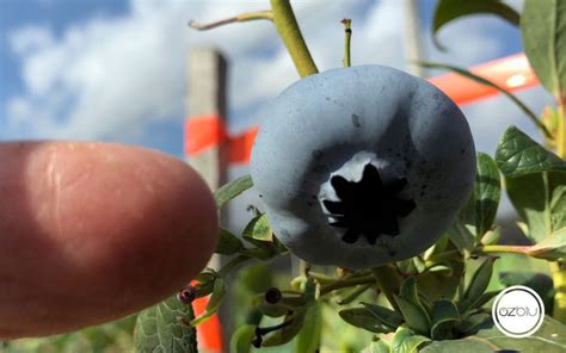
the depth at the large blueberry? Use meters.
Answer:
0.137 metres.
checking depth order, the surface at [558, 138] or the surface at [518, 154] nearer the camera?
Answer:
The surface at [518, 154].
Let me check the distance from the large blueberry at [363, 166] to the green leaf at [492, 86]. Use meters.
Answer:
0.054 metres.
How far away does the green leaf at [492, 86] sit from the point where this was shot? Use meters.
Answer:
0.184 metres.
